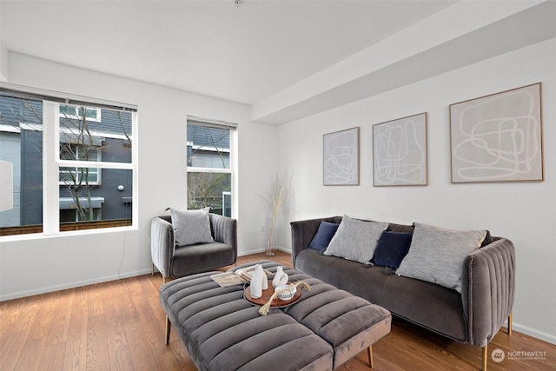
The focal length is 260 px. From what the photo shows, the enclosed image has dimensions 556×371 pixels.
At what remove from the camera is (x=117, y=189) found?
346 centimetres

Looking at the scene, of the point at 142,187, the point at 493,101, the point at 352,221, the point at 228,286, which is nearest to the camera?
the point at 228,286

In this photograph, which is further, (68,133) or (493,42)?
(68,133)

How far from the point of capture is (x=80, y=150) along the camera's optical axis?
3.22 m

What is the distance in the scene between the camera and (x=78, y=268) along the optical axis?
306 cm

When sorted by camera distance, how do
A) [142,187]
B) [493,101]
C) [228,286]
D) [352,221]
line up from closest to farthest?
1. [228,286]
2. [493,101]
3. [352,221]
4. [142,187]

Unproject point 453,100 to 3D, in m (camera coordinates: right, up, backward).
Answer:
(1.71, 0.83, -2.52)

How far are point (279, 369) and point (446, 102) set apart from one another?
8.99ft

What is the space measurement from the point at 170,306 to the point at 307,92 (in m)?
2.79

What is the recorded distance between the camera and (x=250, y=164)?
453 centimetres

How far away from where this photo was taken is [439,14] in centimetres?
207

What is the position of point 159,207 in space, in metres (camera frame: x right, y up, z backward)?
(-1.66, -0.30, -3.63)

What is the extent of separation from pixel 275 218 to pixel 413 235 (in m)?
2.71

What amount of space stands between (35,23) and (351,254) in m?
3.54

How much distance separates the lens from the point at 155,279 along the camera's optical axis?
3316 millimetres

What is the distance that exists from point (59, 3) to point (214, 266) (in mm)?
2817

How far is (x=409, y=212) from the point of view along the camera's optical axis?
2.90 meters

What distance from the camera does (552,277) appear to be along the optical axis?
6.48 ft

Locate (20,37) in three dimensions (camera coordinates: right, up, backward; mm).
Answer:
(-2424, 1390, -2441)

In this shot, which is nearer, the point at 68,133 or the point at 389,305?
the point at 389,305

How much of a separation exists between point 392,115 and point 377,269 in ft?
5.93

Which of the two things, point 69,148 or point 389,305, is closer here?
point 389,305

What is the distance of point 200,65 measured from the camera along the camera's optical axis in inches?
118
